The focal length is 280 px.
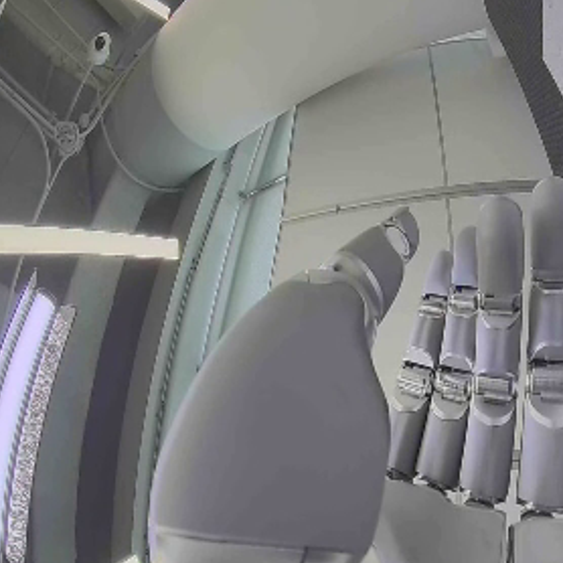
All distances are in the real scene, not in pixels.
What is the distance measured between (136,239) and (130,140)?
29.33 inches

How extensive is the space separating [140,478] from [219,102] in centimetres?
179.4

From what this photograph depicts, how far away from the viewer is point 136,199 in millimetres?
1949

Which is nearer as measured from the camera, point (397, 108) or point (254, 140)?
point (397, 108)

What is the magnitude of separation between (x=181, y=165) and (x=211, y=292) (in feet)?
2.542

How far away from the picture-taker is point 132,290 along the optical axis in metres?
1.823

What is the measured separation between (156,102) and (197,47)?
17.62 inches

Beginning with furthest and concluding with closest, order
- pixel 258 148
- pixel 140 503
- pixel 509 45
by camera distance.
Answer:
pixel 258 148
pixel 140 503
pixel 509 45

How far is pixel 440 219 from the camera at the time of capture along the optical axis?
3.725 feet

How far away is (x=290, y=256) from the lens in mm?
1625

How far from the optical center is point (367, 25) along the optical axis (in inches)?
40.77

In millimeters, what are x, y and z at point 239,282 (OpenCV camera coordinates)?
(-301, 3, 2024)

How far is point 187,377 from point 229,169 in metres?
1.331

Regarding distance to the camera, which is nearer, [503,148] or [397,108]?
[503,148]

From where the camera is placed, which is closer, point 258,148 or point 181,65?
point 181,65

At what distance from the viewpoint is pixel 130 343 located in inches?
68.91

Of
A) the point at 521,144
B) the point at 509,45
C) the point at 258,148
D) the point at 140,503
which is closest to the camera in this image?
the point at 509,45

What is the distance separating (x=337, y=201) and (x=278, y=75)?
64.9 centimetres

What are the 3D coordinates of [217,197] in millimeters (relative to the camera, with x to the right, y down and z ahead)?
(-511, -525, 2169)

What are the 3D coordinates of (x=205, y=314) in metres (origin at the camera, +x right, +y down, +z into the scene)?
(-0.548, 0.180, 1.979)

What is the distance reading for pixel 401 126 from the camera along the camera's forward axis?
1422 millimetres

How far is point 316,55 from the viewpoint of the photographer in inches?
48.20

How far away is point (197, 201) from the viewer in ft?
6.550
